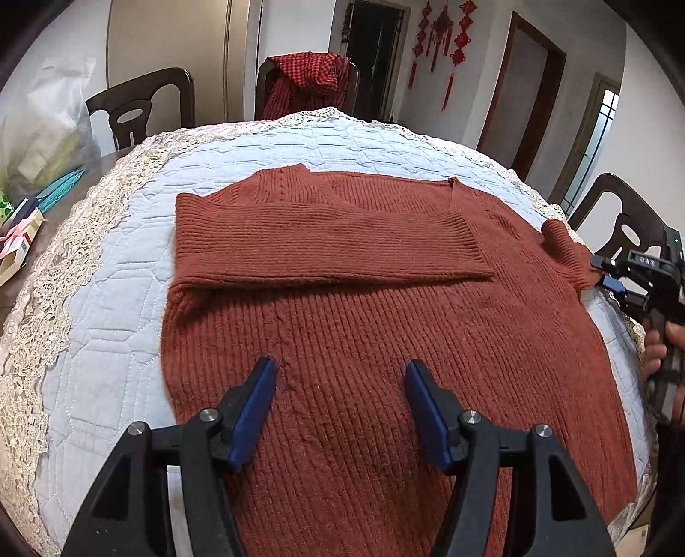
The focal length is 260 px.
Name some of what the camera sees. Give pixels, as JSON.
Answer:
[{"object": "quilted lace-edged tablecloth", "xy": [107, 321]}]

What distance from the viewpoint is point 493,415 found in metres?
0.106

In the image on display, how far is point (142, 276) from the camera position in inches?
5.84

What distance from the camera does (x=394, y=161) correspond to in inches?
12.66

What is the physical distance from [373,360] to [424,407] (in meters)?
0.038

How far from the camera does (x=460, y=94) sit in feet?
5.532

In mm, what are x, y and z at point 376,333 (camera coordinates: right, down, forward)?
(20, 20, 135)

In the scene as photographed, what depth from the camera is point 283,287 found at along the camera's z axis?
14.5 centimetres

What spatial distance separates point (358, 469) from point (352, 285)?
0.100 meters

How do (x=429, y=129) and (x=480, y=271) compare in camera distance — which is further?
(x=429, y=129)

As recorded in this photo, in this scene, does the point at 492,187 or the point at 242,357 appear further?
the point at 492,187

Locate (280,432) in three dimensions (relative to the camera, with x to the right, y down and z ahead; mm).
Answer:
(-24, 56, 96)

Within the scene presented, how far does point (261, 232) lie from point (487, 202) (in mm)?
262

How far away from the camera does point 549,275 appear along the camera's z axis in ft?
0.633

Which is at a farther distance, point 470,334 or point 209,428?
point 470,334

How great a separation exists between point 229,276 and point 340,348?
0.228 ft

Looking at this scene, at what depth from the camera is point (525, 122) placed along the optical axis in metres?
1.886

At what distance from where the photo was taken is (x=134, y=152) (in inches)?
13.26
